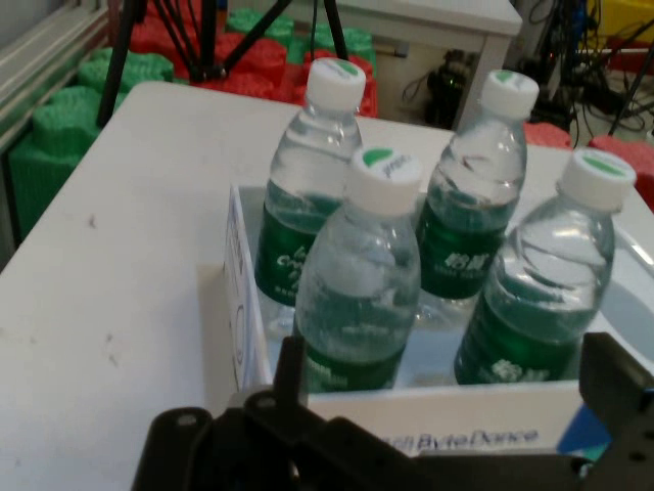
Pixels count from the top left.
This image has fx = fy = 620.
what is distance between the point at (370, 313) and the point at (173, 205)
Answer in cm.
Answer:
approx. 32.0 cm
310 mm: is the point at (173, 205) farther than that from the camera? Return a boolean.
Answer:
true
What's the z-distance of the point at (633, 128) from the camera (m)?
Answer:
approx. 2.408 m
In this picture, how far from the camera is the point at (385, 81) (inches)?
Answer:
approx. 91.8 in
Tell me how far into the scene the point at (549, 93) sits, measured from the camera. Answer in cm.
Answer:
approx. 200.5 cm
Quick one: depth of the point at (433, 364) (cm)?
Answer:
approx. 44.2 cm
